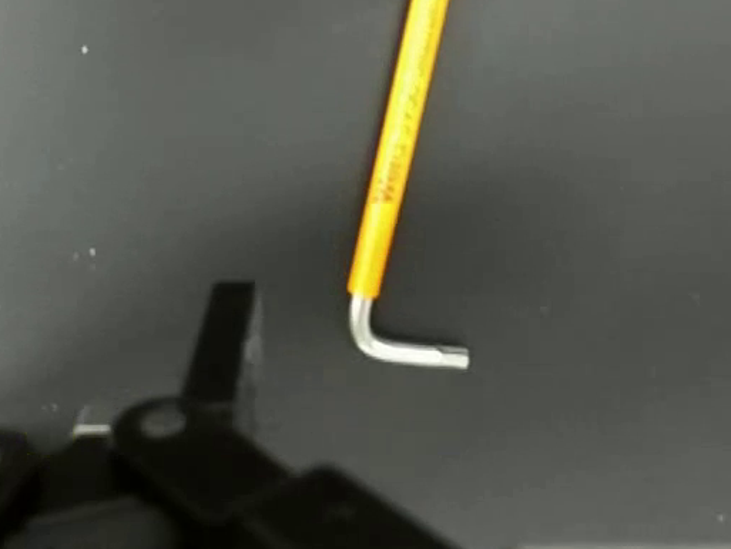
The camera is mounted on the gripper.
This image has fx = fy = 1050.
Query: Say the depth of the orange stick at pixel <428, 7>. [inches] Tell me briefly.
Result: The orange stick at pixel <428, 7> appears at a camera distance of 9.3 in.
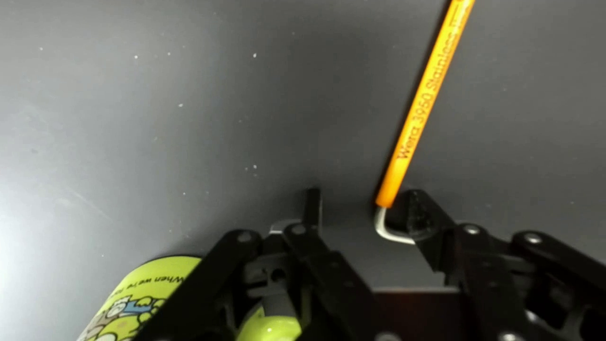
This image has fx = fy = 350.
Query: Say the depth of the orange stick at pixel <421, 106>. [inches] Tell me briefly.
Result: The orange stick at pixel <421, 106> appears at a camera distance of 5.9 in.
